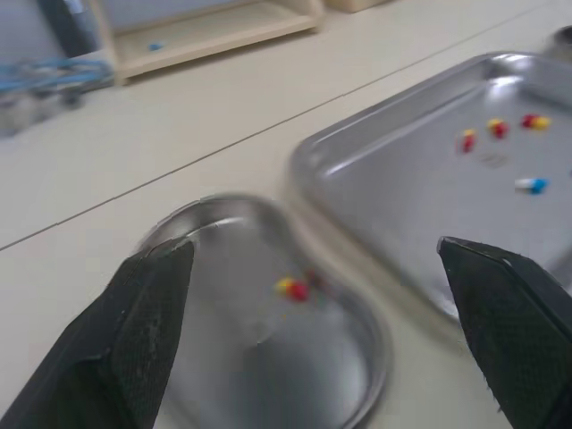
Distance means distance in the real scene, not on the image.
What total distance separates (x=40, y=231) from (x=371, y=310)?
0.871 ft

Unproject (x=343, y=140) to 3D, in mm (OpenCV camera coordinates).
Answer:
(48, -63, 298)

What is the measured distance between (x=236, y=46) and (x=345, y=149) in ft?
0.908

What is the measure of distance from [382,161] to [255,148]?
0.116 meters

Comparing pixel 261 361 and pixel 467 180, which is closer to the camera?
pixel 261 361

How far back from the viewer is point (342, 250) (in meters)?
0.234

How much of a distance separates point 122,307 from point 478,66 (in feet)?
1.351

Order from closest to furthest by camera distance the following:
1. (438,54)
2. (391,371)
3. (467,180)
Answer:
(391,371) → (467,180) → (438,54)

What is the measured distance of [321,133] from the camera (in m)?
0.292

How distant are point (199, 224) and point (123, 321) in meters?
0.196

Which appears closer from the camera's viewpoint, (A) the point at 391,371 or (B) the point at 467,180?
(A) the point at 391,371

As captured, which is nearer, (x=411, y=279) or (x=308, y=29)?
(x=411, y=279)

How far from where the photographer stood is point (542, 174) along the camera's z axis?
0.270 m

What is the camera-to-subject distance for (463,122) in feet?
1.076

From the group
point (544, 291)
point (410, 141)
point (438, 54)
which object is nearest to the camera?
point (544, 291)

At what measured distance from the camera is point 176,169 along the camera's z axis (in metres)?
0.320

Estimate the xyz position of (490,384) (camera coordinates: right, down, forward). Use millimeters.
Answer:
(45, 38, 77)

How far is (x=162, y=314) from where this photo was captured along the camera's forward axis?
7.6cm

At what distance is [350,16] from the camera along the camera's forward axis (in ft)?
1.828

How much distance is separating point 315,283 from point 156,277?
140mm

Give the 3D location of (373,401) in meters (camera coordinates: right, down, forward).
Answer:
(0.040, 0.088, 0.164)

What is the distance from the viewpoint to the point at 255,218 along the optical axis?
0.250 metres

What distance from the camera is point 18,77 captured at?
42.2 centimetres
